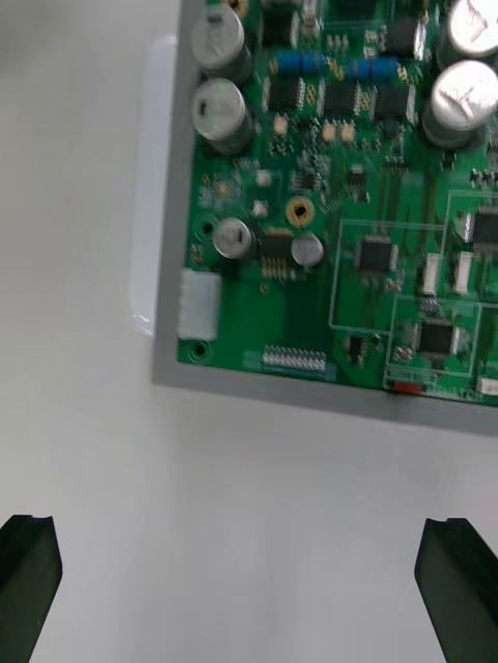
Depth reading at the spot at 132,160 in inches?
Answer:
Approx. 12.2 inches.
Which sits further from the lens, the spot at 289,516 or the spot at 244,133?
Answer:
The spot at 289,516.
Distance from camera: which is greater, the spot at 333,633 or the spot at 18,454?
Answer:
The spot at 18,454.
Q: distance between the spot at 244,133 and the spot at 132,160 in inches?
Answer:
Approx. 8.1 inches.
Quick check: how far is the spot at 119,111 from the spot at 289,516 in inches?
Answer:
Approx. 12.8 inches.
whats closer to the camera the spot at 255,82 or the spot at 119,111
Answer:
The spot at 255,82.
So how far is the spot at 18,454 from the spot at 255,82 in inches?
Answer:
Approx. 13.2 inches.
